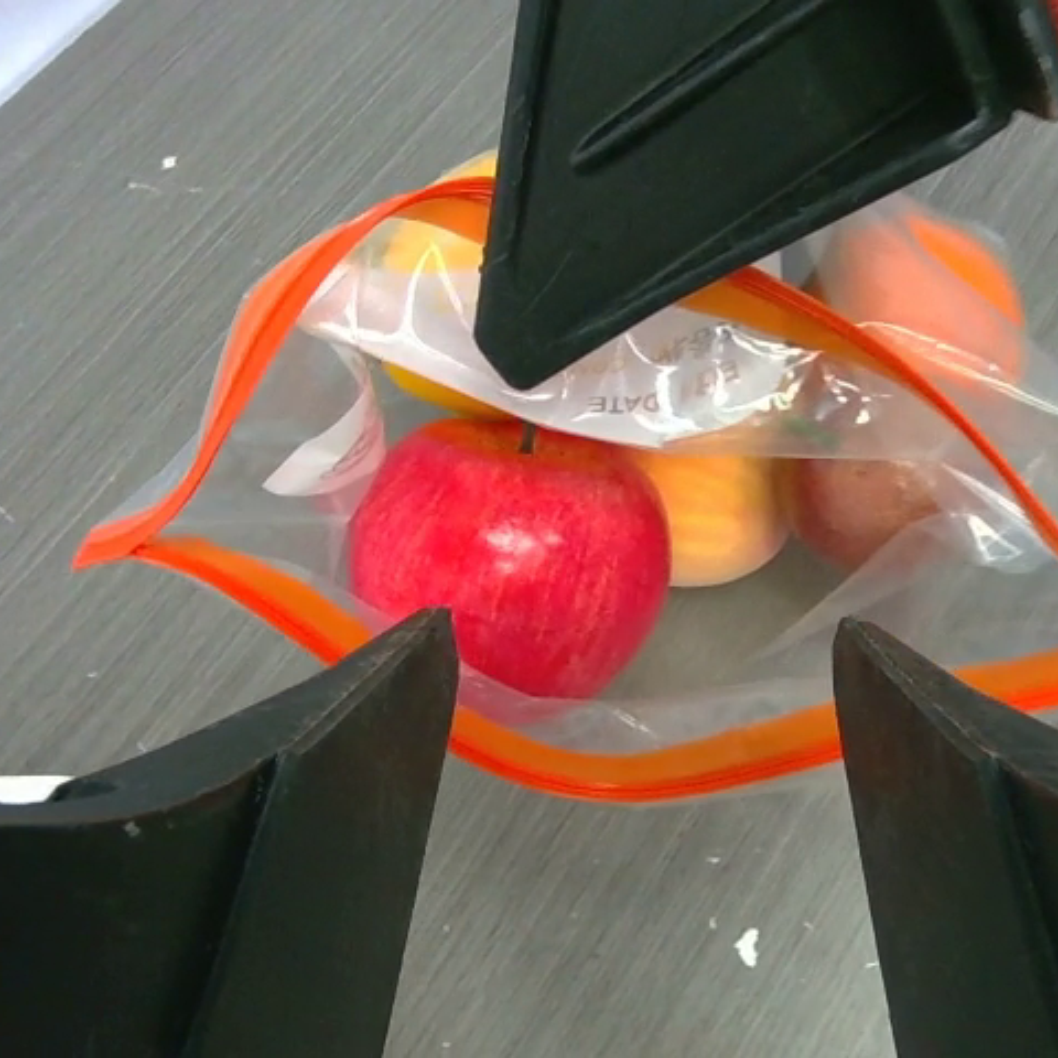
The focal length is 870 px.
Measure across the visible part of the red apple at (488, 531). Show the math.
Physical size ≈ 7.4 cm
Opposite edges: (378, 473), (656, 620)
Size in pixels = √((656 - 378)² + (620 - 473)²) = 314 px
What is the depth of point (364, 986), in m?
0.103
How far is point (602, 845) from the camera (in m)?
0.280
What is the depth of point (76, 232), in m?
0.395
